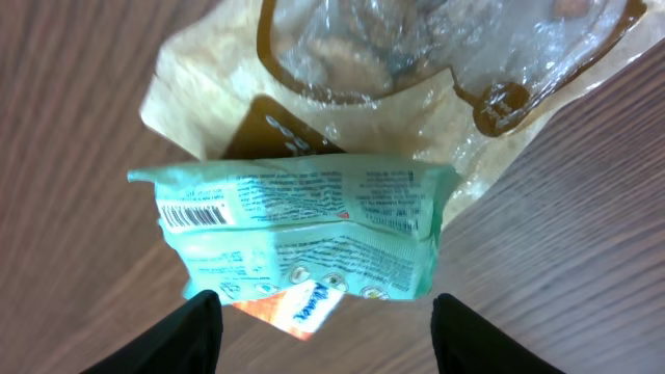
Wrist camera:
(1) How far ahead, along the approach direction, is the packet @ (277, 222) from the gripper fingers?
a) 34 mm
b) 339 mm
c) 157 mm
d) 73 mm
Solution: a) 34 mm
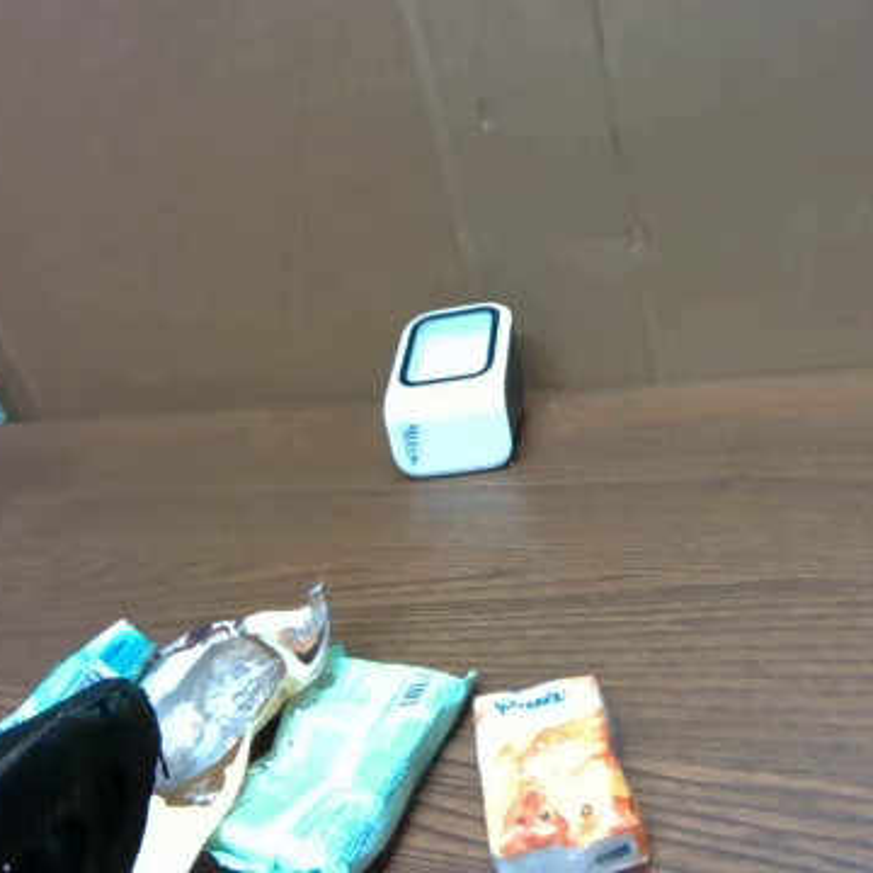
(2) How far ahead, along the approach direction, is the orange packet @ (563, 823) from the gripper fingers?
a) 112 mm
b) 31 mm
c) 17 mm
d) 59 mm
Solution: a) 112 mm
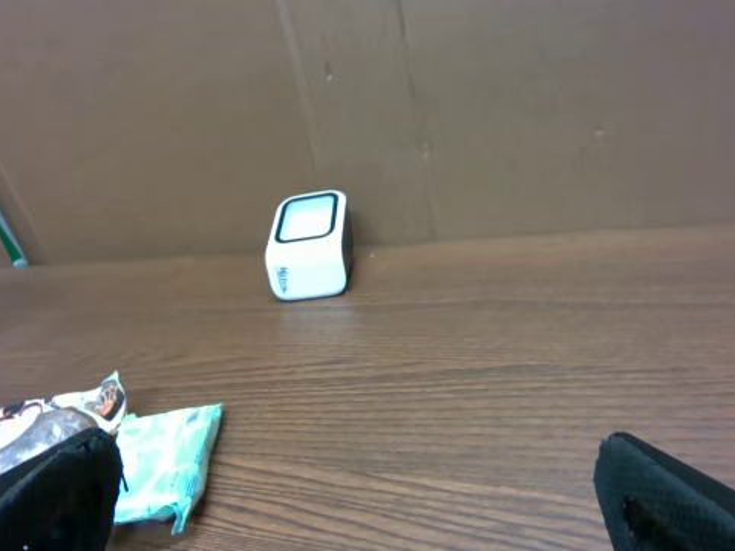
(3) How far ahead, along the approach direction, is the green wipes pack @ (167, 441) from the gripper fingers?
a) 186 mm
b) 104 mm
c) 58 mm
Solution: a) 186 mm
